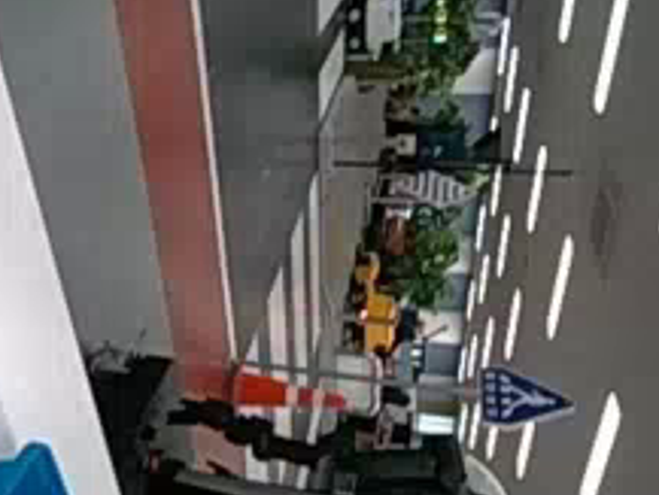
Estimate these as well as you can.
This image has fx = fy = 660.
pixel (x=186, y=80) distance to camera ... 3.2 meters
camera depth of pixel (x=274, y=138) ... 5.2 meters
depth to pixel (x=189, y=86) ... 3.3 meters
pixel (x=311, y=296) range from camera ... 7.3 meters
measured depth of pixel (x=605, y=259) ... 6.2 meters
